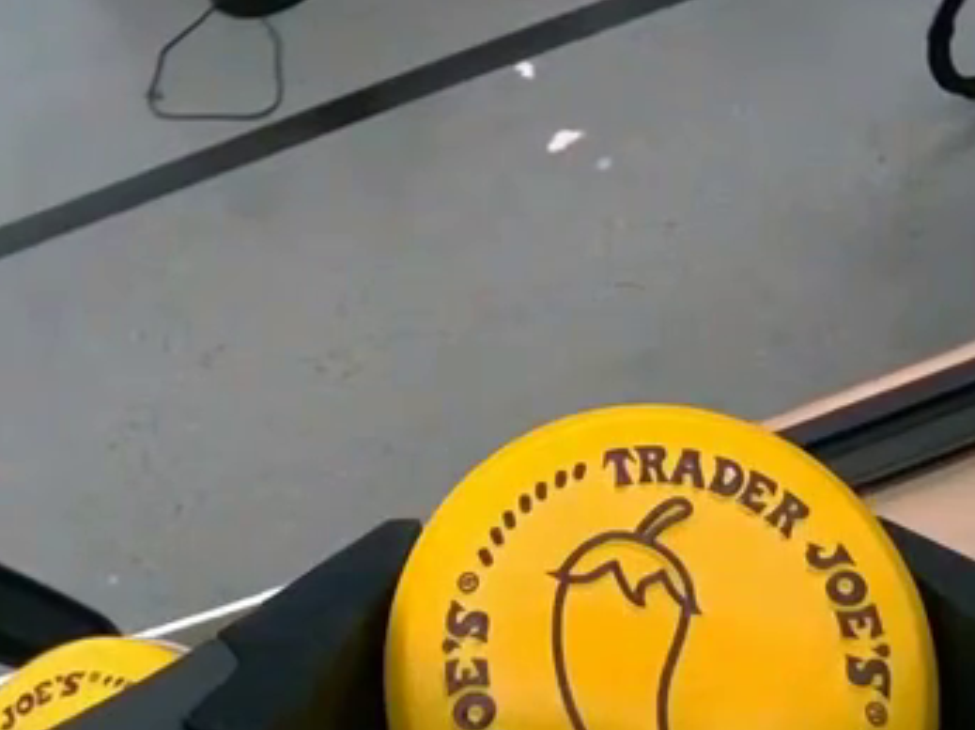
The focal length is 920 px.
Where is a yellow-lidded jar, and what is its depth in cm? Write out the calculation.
Location: (660, 655)
Endpoints: (387, 658), (934, 658)
Span in pixels = 934 - 387 = 547 px
Actual span: about 4.7 cm
Depth = focal length * actual span / span in pixels = 920 * 4.7 / 547 = 7.9 cm
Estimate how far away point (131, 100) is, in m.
1.656
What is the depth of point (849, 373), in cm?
117.3
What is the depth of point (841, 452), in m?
0.239
